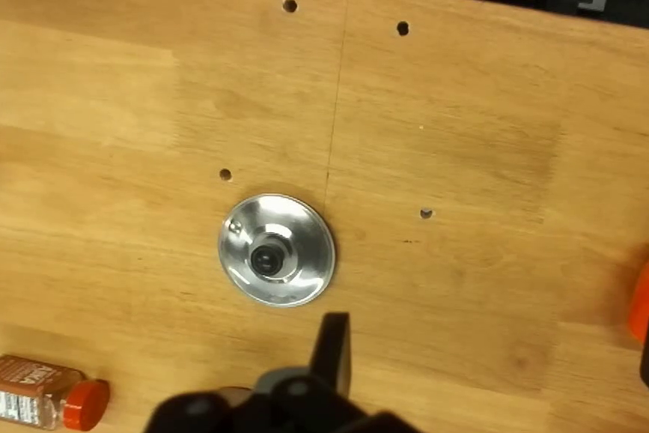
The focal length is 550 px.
Give your best guess for how wide the lid at (87,401) is. 37 millimeters
